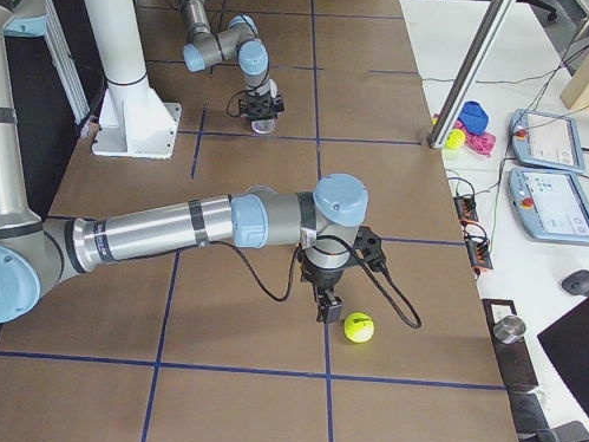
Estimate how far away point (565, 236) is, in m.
1.326
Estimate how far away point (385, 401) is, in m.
0.974
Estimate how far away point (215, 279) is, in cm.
114.9
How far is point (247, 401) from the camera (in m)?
0.974
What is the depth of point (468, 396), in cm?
97.8
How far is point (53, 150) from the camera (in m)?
1.489
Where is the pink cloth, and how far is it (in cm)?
(485, 142), 158.0 cm
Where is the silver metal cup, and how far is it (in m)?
(510, 329), 1.082 m
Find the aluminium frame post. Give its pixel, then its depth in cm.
(472, 71), 120.2 cm
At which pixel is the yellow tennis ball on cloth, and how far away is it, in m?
(456, 138), 1.551 m
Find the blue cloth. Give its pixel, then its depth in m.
(473, 117), 1.647 m
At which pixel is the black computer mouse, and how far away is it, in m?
(582, 283), 1.228 m
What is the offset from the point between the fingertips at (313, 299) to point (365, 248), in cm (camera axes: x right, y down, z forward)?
6.7, -10.3, -12.8
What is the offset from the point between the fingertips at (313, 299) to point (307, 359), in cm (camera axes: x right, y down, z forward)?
1.3, 16.3, 16.1
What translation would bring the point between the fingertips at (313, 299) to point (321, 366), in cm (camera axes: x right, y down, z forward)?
4.5, 17.7, 15.2
